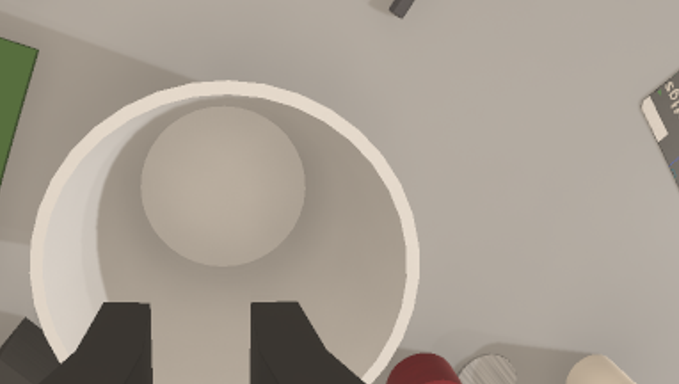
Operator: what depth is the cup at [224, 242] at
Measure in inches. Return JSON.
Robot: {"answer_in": 10.4}
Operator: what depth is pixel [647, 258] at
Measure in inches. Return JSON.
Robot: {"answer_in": 11.7}
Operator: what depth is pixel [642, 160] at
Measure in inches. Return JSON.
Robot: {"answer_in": 11.3}
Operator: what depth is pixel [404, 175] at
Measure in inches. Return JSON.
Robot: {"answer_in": 10.7}
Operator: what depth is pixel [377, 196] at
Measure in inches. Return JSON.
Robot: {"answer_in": 7.2}
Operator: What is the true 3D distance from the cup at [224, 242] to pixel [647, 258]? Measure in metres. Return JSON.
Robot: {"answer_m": 0.169}
